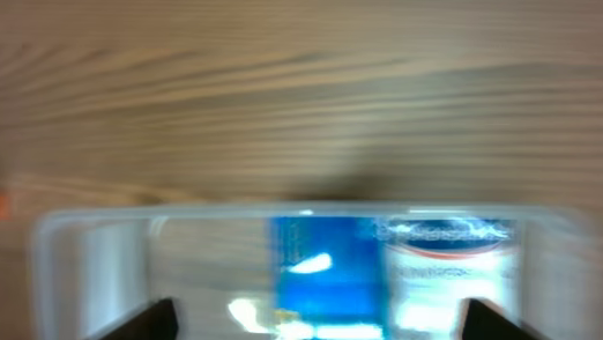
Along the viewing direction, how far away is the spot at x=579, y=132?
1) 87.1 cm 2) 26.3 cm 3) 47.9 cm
2
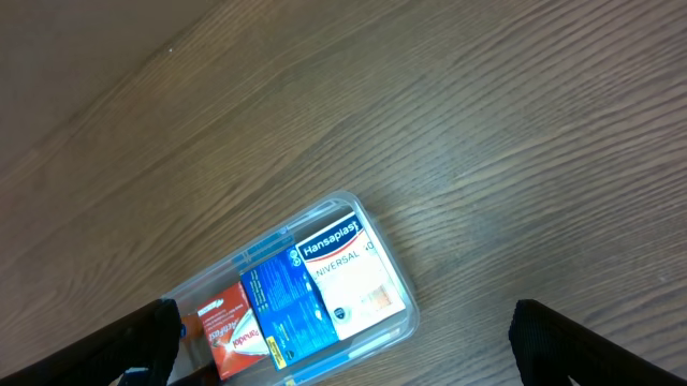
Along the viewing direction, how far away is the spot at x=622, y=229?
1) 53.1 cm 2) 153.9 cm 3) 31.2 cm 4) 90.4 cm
3
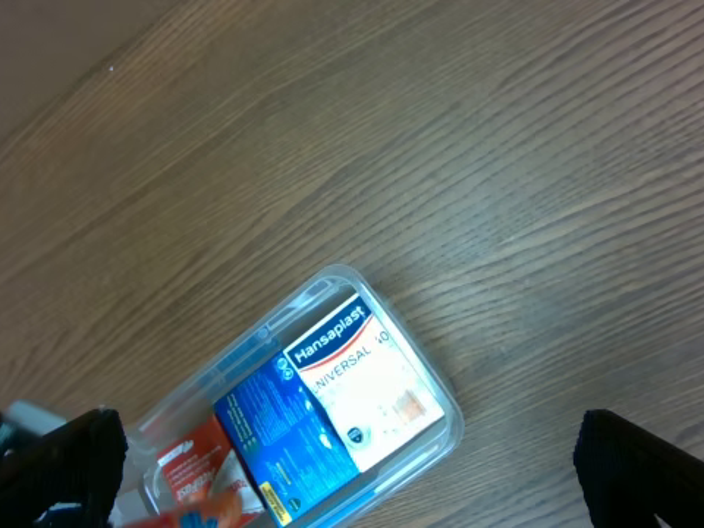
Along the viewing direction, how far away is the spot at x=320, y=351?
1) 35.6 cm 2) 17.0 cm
1
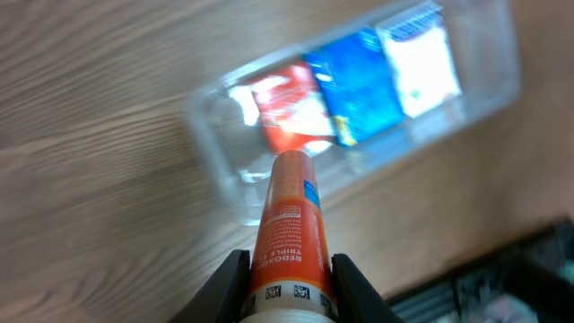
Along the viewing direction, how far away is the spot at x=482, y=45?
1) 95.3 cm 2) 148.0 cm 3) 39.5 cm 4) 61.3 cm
3
